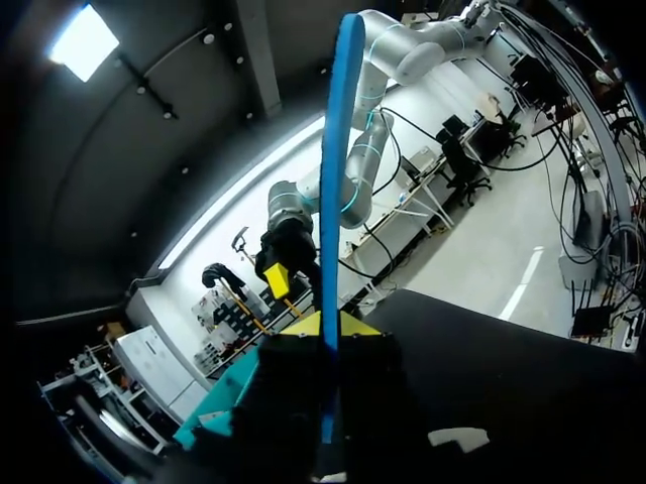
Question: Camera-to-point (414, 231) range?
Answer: 10.6 feet from the camera.

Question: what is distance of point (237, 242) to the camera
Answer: 7.7 feet or so.

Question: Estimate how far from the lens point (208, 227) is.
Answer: Maybe 10.3 feet.

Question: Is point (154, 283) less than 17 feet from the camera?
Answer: yes

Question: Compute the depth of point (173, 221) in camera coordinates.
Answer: It's roughly 9.1 feet from the lens.

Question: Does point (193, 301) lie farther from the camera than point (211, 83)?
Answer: yes

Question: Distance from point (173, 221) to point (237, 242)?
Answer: They're about 5.0 feet apart.

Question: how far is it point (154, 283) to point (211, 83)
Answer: ~11.5 feet

